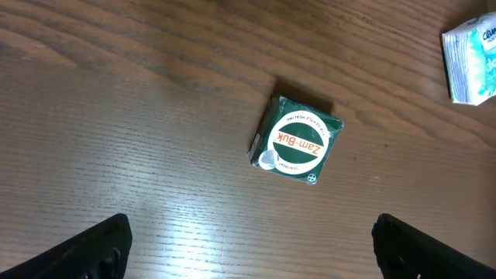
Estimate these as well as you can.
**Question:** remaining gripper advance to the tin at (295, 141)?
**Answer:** around 11.8 cm

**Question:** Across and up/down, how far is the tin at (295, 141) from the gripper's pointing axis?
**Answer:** right 3.9 cm, down 2.2 cm

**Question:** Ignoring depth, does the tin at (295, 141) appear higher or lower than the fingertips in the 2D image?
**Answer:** higher

